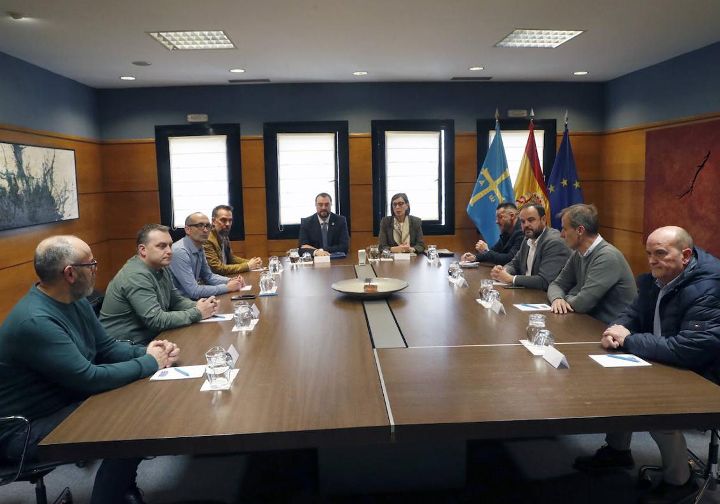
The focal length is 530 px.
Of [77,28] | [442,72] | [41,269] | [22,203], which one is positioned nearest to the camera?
[41,269]

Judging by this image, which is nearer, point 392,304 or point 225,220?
point 392,304

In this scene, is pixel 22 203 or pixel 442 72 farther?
pixel 442 72

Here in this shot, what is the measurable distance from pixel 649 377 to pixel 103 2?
4060 millimetres

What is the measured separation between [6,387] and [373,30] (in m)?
3.87

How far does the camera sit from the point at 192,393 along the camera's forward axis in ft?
6.30

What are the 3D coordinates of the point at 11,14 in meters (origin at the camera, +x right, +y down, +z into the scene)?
(-2.60, -1.77, 3.96)

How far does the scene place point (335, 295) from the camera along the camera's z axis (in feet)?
11.7

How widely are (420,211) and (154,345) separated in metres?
5.66

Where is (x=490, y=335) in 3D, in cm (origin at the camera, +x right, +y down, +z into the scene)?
(62, 40, 255)

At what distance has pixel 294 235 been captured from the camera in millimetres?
7397

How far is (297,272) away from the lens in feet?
15.0

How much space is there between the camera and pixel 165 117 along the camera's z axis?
23.4 ft

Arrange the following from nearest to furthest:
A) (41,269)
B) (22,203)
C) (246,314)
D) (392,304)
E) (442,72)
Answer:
1. (41,269)
2. (246,314)
3. (392,304)
4. (22,203)
5. (442,72)

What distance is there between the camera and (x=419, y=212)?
7560mm

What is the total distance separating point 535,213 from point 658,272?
1744mm

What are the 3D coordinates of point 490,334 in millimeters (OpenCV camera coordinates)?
(628, 397, 2575)

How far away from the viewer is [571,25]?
4.66m

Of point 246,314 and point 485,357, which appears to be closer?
point 485,357

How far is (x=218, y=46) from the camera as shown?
508 cm

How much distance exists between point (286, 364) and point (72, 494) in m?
1.51

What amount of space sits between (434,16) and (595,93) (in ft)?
13.5

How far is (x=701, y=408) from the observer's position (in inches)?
67.6
